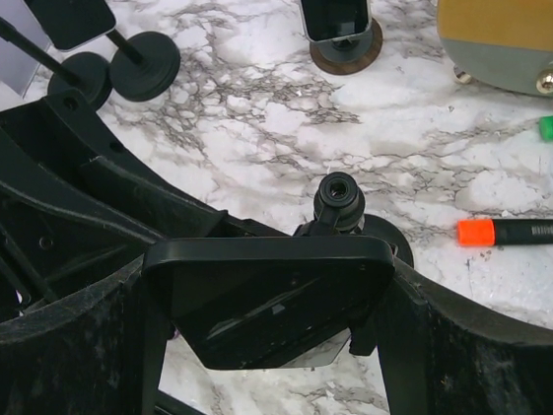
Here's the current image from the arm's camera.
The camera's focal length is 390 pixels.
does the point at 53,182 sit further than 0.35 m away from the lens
No
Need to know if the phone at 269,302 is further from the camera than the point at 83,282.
No
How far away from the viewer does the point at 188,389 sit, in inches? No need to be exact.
About 17 in
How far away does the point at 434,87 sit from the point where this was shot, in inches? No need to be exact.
About 18 in
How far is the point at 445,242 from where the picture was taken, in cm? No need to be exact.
About 41 cm
